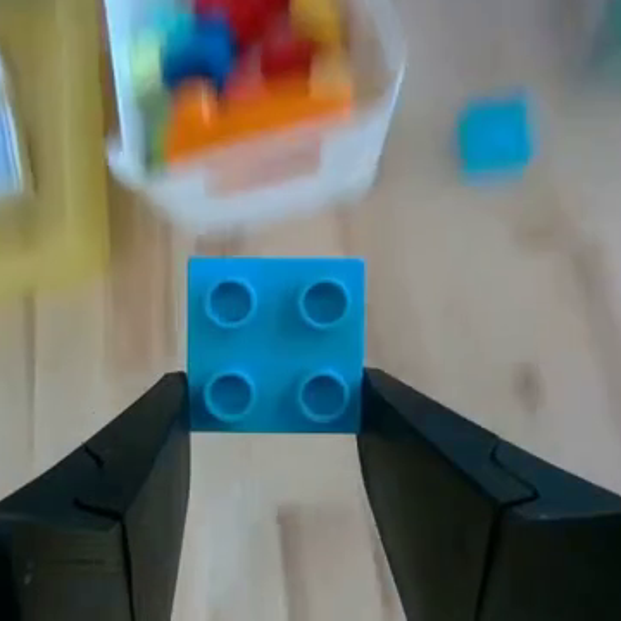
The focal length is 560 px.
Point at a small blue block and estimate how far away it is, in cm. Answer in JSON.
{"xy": [495, 135], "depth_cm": 28.4}
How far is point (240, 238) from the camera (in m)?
0.319
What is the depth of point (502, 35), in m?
0.324
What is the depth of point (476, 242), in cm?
29.0
